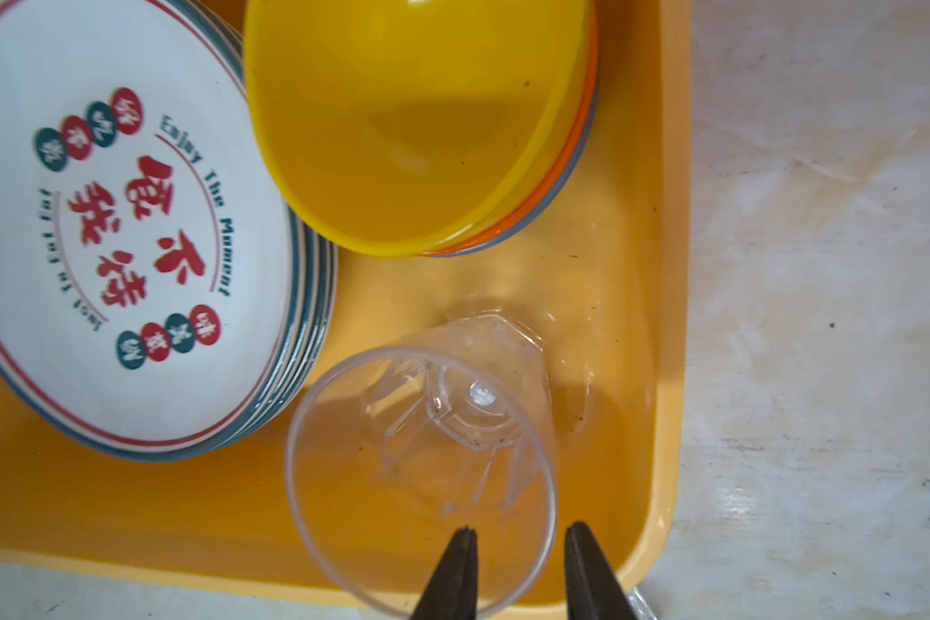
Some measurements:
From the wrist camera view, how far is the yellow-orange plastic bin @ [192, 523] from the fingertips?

~18.4 centimeters

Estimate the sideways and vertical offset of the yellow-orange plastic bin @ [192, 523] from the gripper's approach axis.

left by 15.0 centimeters; down by 8.2 centimeters

